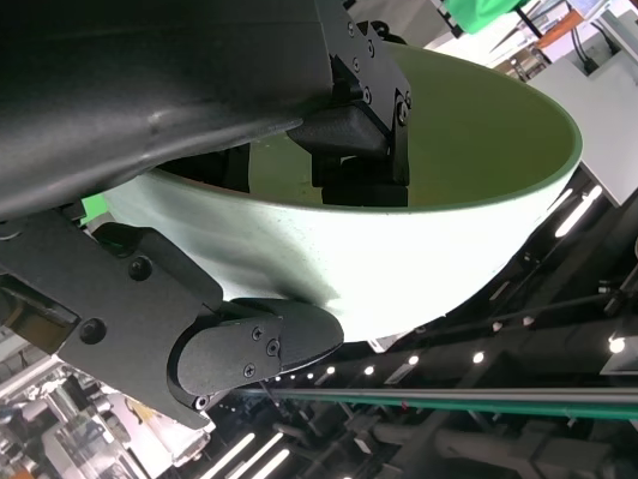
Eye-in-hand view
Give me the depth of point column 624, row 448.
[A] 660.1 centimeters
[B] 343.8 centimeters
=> [B]
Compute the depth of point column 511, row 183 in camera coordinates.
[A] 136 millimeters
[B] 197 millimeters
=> [B]
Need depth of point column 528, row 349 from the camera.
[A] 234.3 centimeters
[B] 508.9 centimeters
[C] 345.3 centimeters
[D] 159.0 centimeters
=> [B]
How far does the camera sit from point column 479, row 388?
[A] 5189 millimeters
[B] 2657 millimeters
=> [A]
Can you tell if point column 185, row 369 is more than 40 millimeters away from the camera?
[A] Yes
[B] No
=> [A]
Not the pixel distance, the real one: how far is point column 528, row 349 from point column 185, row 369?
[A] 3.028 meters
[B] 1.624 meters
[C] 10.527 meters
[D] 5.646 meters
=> [D]
